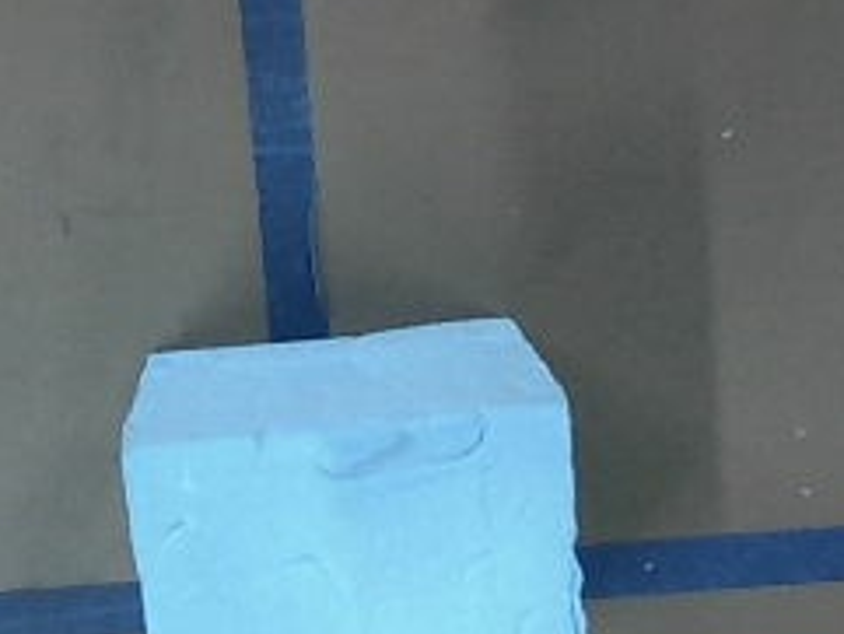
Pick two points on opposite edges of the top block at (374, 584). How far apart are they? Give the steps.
Physical size ≈ 5.7 cm
Endpoints: (145, 609), (577, 563)
Size in pixels = √((577 − 145)² + (609 − 563)²) = 434 px
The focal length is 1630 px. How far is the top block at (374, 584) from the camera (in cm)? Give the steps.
Depth = focal length × physical size ÷ size in pixels = 1630 × 5.7 ÷ 434 = 21.4 cm
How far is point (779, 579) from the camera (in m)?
0.276
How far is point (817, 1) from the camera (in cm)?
25.4
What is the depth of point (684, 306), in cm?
26.5
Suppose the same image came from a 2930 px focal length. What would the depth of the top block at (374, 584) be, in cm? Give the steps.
Depth = focal length × physical size ÷ size in pixels = 2930 × 5.7 ÷ 434 = 38.5 cm
